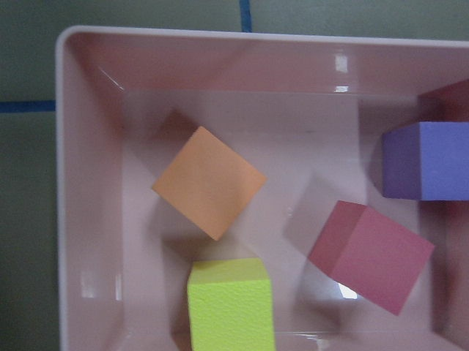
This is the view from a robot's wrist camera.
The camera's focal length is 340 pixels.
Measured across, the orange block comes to 6 centimeters.
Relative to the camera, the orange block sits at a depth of 25 centimeters.
